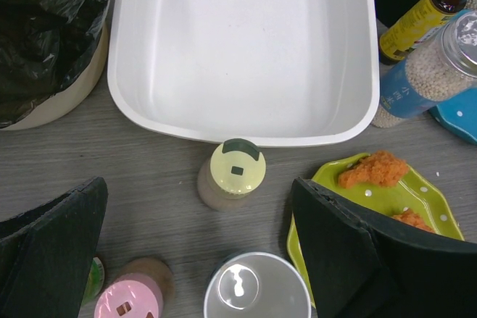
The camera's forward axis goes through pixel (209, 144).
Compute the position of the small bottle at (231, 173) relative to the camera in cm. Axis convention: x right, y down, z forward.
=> (1.8, 2.3, 25.6)
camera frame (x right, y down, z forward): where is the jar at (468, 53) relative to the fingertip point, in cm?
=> (21.4, -9.3, 10.3)
